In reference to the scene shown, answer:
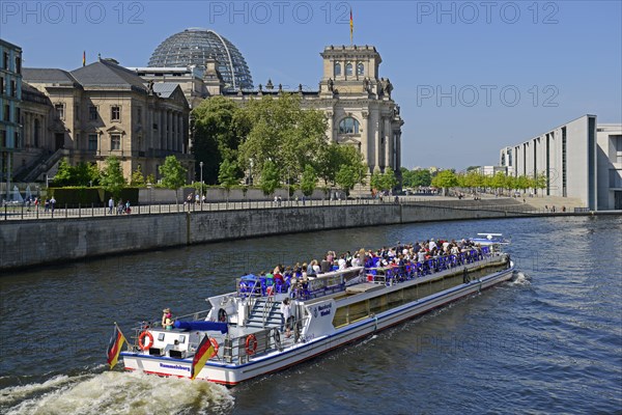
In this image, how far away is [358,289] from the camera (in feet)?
111

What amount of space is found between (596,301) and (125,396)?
30182 millimetres

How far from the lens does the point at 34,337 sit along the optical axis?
31.2 meters

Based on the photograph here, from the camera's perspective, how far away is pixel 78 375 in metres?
26.1

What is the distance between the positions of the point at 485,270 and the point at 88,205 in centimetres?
4114

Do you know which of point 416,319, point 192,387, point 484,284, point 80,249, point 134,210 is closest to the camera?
point 192,387

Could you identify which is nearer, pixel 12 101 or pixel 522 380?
pixel 522 380

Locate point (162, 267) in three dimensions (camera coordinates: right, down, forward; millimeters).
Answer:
(-11434, 4581, 53188)

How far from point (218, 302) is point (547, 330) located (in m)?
16.7

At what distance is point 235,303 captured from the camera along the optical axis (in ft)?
98.9

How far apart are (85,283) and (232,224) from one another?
31976 mm

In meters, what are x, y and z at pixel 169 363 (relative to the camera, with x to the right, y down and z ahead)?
(-5.08, 5.60, 24.86)

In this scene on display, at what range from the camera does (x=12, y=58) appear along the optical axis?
7794 centimetres

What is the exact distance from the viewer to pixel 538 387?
86.2ft

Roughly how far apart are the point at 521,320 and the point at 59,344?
919 inches

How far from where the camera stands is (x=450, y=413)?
2344 centimetres

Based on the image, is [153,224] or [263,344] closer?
[263,344]

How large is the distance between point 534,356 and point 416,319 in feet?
27.2

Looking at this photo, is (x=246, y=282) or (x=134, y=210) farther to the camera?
(x=134, y=210)

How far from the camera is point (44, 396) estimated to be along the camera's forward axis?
2347 cm

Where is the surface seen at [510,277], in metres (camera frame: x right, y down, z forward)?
(14.66, 5.14, 50.84)

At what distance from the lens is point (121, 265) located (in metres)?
53.9

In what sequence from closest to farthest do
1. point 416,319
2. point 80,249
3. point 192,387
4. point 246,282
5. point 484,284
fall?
point 192,387
point 246,282
point 416,319
point 484,284
point 80,249
